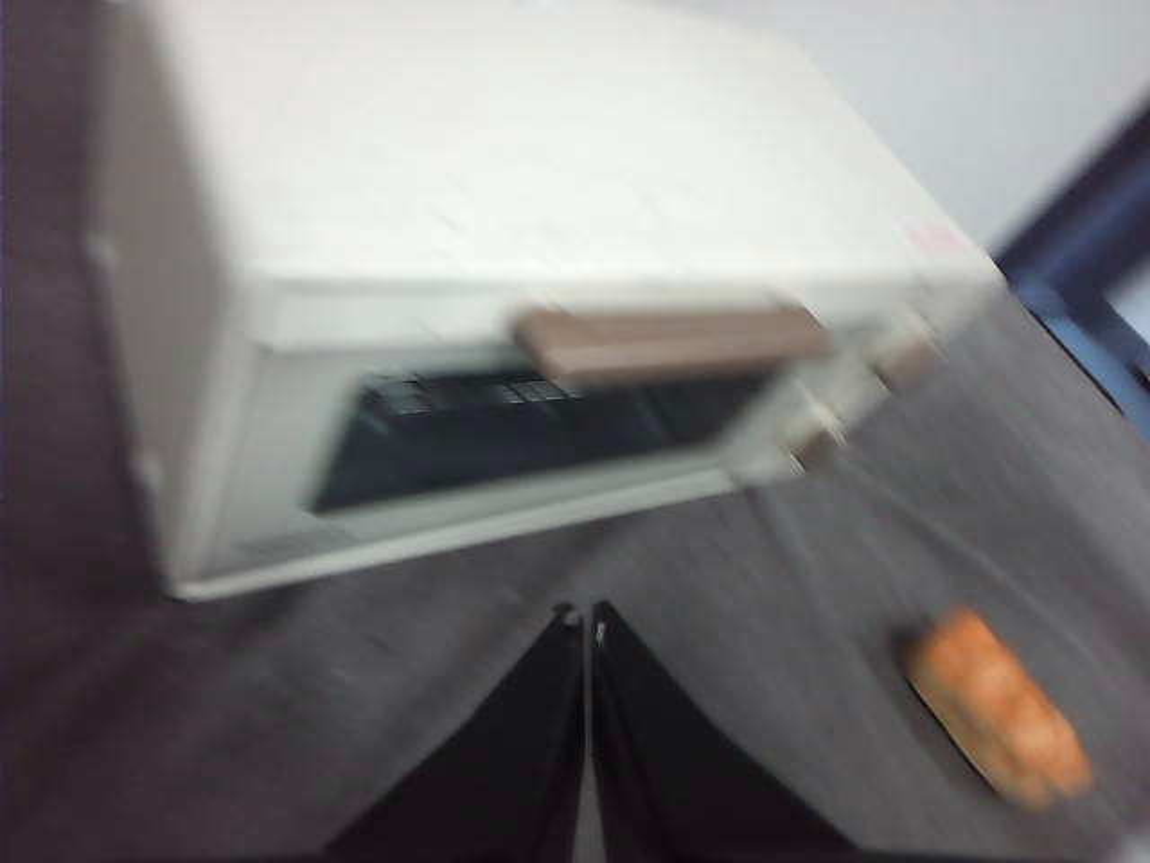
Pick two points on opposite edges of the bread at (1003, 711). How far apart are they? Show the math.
Actual size ≈ 5.7 cm
Opposite edges: (958, 748), (1037, 685)
Size in pixels = √((1037 − 958)² + (748 − 685)²) = 101 px
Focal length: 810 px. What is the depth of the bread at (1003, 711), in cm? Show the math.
Distance = focal length × actual size ÷ size in pixels = 810 × 5.7 ÷ 101 = 45.7 cm
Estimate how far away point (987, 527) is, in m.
0.633
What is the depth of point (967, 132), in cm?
114.5
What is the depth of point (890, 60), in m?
0.947
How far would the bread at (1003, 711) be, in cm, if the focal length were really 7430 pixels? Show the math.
Distance = focal length × actual size ÷ size in pixels = 7430 × 5.7 ÷ 101 = 419.3 cm
